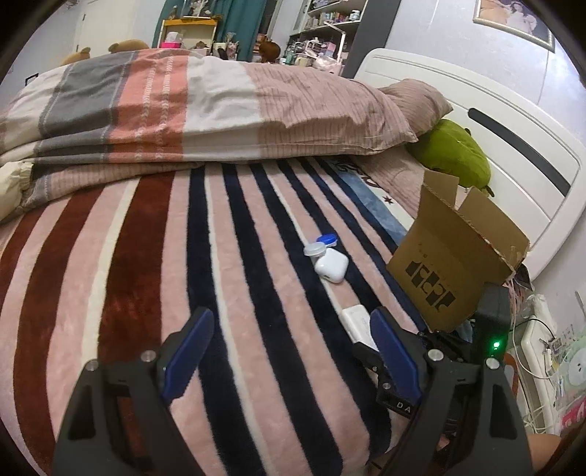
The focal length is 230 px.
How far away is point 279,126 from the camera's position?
435 millimetres

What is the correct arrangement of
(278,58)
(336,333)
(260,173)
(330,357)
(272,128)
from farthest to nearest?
1. (278,58)
2. (260,173)
3. (272,128)
4. (336,333)
5. (330,357)

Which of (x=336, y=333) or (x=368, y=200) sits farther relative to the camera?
(x=368, y=200)

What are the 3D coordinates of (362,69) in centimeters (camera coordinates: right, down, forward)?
(46.8, -117.3, 108.6)

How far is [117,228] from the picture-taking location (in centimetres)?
25.6

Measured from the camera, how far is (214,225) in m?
0.320

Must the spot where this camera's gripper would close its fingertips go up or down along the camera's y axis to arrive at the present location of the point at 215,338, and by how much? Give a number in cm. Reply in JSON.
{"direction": "down", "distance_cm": 5.6}

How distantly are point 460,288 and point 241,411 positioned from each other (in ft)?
0.929

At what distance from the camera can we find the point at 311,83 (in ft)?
1.576

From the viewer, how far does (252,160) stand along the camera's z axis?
49.2 cm

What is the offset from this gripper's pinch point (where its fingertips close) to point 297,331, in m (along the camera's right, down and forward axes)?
(0.007, 0.057, 0.104)

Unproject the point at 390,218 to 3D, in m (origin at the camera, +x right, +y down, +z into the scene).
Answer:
(0.223, -0.065, 0.474)

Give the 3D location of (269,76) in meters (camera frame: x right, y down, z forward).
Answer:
(-0.058, -0.441, 0.456)

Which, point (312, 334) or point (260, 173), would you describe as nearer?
point (312, 334)

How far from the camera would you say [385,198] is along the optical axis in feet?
1.790

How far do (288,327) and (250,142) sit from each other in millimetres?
375

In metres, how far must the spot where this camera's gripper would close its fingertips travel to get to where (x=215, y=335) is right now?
0.118

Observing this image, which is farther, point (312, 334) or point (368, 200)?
point (368, 200)

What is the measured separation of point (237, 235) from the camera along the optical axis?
0.316 meters

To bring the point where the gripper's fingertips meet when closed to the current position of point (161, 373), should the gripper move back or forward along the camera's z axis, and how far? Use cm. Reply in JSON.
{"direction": "back", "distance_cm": 7.3}

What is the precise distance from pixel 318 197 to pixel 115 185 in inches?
16.42

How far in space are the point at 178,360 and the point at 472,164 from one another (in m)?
0.836

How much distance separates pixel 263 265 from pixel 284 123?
1.071 feet

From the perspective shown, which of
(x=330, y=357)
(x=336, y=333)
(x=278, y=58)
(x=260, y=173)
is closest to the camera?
(x=330, y=357)

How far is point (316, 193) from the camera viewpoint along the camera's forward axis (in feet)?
1.541

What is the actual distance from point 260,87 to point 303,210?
317mm

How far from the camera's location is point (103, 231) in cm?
24.4
